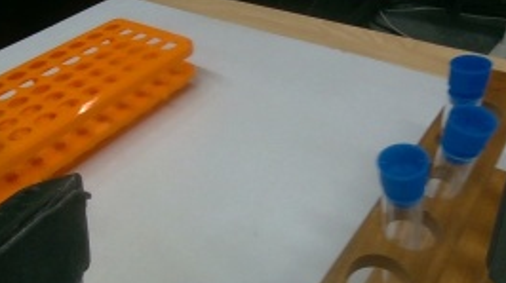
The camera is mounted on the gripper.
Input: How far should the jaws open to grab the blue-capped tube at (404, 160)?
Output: 13 millimetres
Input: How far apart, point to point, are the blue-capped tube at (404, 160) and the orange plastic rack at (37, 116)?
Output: 290 millimetres
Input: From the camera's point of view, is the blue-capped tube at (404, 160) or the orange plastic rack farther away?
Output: The orange plastic rack
